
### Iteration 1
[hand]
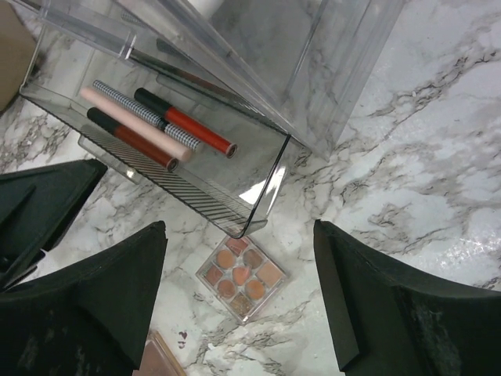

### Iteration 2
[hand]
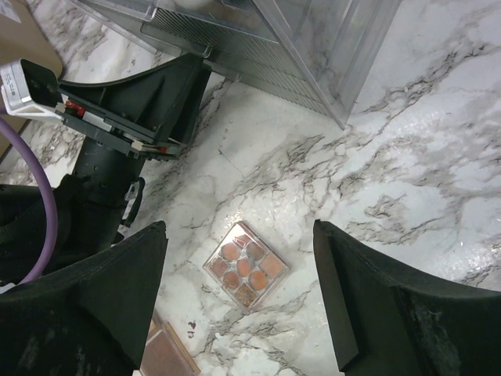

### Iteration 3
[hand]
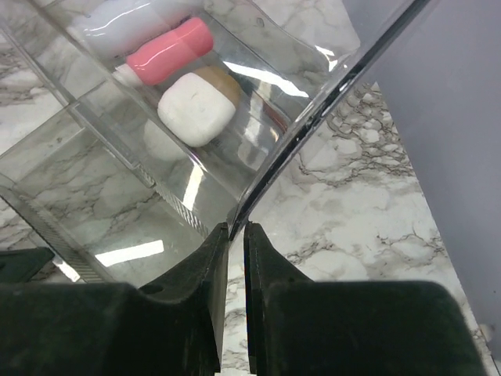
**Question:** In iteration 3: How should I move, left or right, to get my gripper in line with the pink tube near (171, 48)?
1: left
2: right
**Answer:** 1


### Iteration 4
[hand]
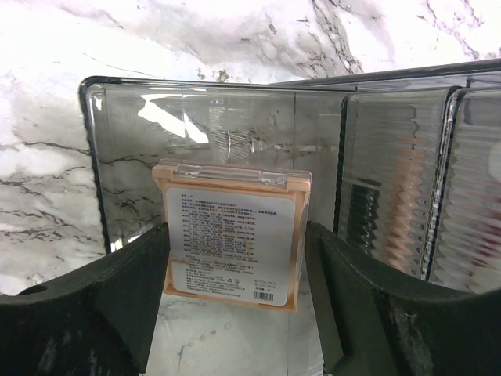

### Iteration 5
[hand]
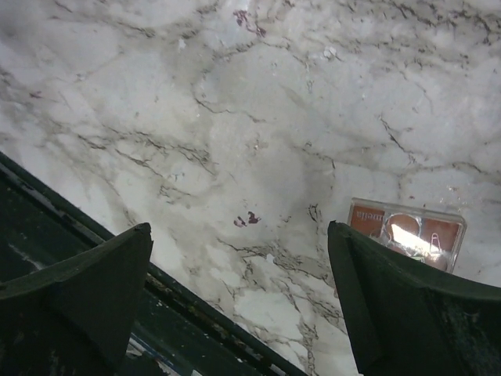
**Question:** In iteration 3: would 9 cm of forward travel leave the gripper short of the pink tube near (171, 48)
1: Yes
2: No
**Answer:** 1

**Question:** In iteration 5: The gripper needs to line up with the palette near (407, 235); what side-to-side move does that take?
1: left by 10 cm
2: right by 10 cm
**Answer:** 2

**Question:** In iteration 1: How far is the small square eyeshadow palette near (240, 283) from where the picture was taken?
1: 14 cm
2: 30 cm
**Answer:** 2

